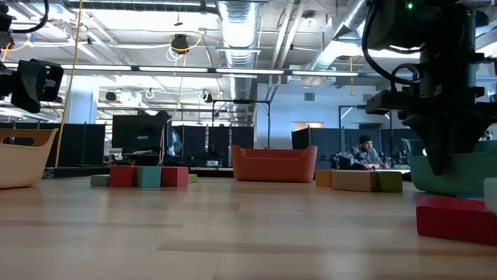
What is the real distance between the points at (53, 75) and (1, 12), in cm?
8.4
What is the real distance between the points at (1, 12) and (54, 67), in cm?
7.6
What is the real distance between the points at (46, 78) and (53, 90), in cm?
1.9
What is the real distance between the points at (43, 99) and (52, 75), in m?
0.04
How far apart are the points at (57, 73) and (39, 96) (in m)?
0.04
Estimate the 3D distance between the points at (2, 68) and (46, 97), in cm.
5.5
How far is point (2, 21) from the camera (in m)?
0.30
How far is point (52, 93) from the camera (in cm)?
36.3
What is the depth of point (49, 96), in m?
0.36
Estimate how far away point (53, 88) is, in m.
0.36
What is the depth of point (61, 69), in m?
0.35
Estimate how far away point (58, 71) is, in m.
0.35
